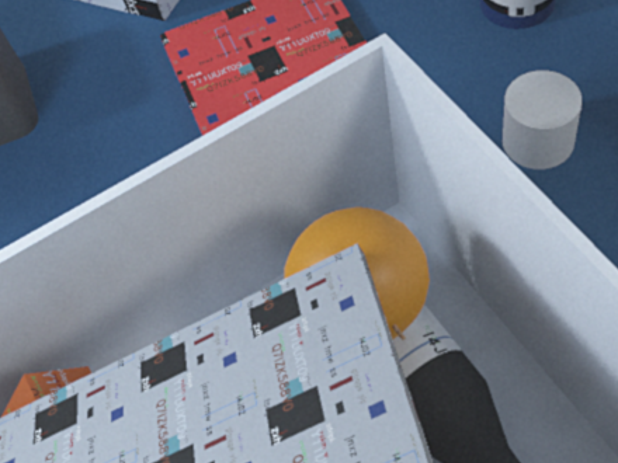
[INFO] depth excess of the cylinder seen at (541, 119) over the spot at pixel (61, 260): 0.12 m.
[INFO] depth to the spot at pixel (493, 213): 0.50 m.
[INFO] the book seen at (221, 444) ↔ the spot at pixel (493, 213) distance: 0.20 m.
[INFO] the book seen at (221, 444) depth value: 0.41 m.
[INFO] depth of the spot at pixel (70, 148): 0.73 m.
[INFO] depth at the spot at pixel (549, 244): 0.45 m.
